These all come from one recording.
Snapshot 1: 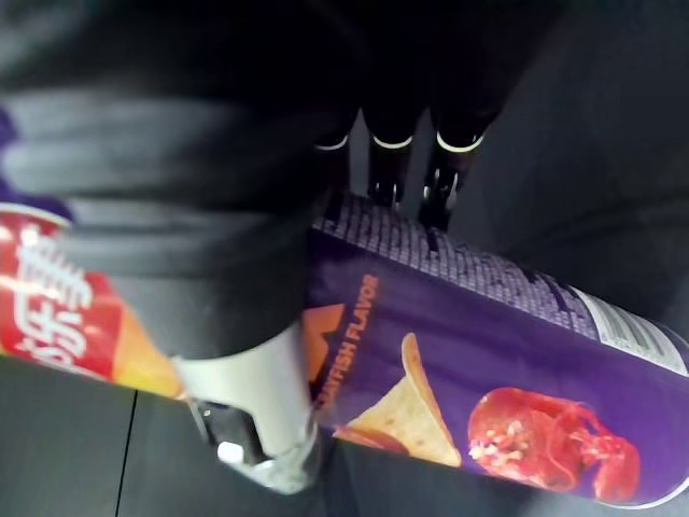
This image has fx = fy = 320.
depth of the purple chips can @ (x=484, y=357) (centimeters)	8.8
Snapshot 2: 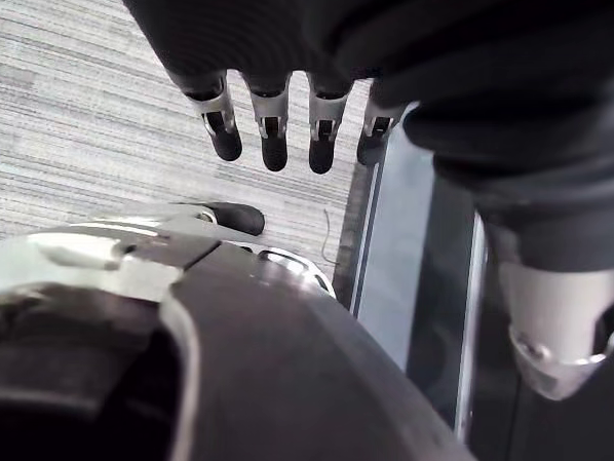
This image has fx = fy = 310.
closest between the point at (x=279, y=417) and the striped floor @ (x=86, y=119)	point at (x=279, y=417)
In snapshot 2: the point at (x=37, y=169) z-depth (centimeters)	49.1
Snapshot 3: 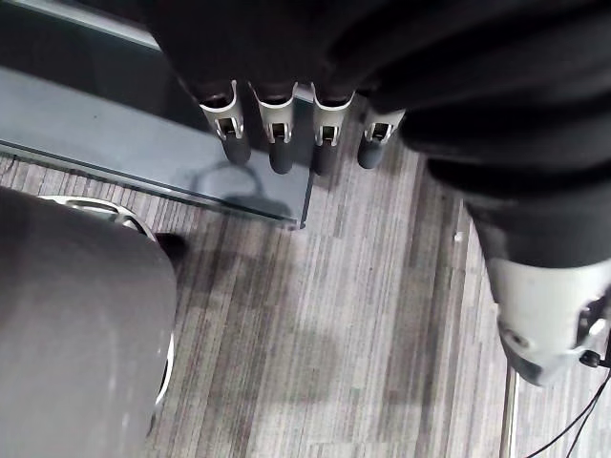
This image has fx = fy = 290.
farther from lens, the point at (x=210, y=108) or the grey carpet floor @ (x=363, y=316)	grey carpet floor @ (x=363, y=316)
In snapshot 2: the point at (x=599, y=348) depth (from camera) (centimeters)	7.6
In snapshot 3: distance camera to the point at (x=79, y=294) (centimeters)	13.6
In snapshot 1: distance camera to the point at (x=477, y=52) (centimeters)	6.7
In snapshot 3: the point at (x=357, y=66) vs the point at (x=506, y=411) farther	point at (x=506, y=411)
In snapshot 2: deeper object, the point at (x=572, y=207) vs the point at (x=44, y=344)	point at (x=44, y=344)
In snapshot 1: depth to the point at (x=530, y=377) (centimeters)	9.0
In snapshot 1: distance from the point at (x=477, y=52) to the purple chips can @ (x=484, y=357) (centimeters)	7.2
